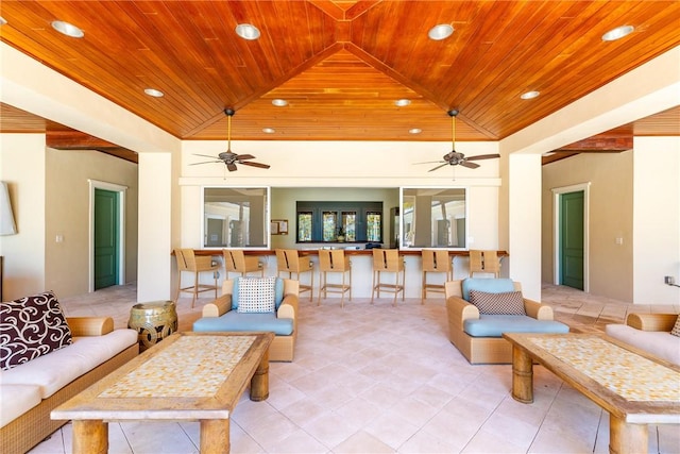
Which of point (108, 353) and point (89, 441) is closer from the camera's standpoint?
point (89, 441)

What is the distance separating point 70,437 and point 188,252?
3.35m

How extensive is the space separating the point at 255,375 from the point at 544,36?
372 cm

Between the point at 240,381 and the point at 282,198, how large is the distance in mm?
7456

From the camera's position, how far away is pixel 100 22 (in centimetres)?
251

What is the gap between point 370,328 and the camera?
3.99 m

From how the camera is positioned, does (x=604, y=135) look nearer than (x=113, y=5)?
No

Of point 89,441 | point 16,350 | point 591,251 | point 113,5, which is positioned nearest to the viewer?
point 89,441

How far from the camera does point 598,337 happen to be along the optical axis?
2418mm

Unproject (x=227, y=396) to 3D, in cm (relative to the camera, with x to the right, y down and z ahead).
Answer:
(-57, 86, 155)

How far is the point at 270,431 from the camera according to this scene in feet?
6.40

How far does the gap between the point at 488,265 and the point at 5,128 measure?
816 cm

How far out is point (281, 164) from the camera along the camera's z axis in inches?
228

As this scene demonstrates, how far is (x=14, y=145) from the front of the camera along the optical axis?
5098 millimetres

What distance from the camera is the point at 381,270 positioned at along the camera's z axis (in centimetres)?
518

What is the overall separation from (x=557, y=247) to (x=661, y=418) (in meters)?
6.57

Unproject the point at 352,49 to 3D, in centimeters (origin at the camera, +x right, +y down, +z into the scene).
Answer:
(12, -181, 311)

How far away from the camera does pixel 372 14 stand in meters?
2.57

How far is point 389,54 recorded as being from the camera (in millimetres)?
3148

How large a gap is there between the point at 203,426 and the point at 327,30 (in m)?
3.11

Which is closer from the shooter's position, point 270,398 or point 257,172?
point 270,398

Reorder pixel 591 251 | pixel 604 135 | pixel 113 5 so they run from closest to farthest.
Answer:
pixel 113 5 → pixel 604 135 → pixel 591 251

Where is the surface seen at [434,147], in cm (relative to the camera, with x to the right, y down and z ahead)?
(178, -151, 578)
